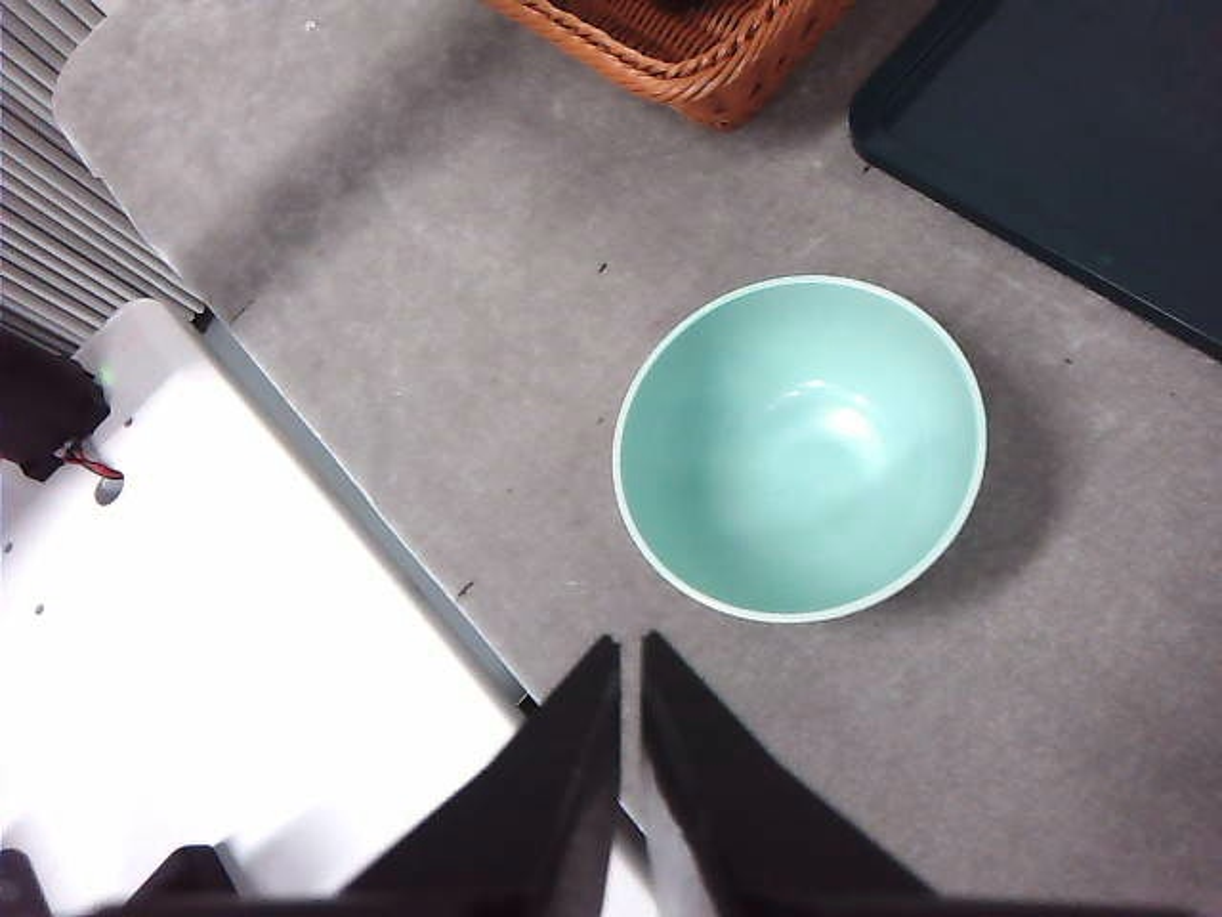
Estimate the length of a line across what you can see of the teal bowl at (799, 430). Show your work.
Real span: about 11.9 cm
Edges: (613, 447), (984, 447)
Apparent span = 984 - 613 = 371 px
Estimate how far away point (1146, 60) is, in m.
0.336
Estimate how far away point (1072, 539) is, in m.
0.290
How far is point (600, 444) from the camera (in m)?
0.367
